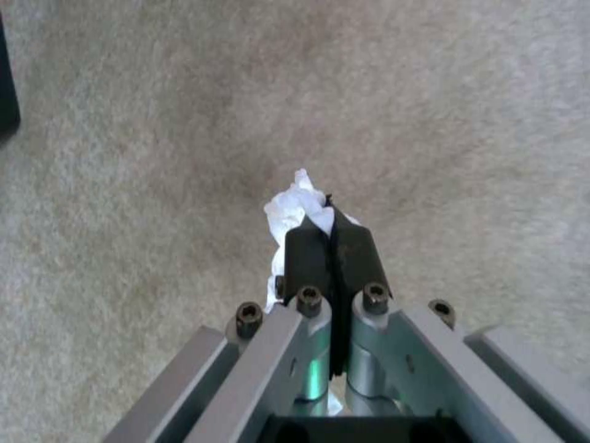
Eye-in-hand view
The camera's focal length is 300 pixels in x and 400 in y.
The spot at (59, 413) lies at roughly 346 millimeters from the camera.
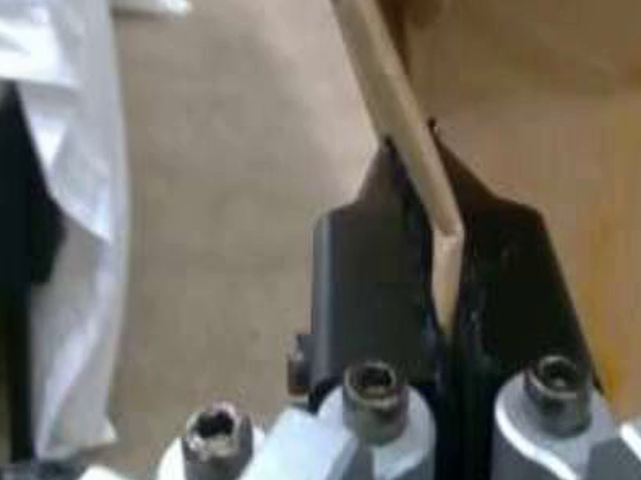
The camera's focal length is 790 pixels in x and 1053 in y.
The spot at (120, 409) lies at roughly 1006 millimeters from the camera.
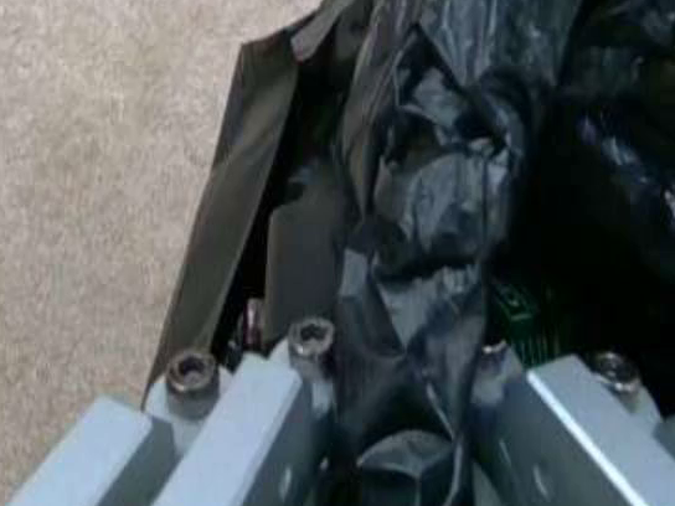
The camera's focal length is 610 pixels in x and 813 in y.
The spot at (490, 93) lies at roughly 113 millimeters from the camera.
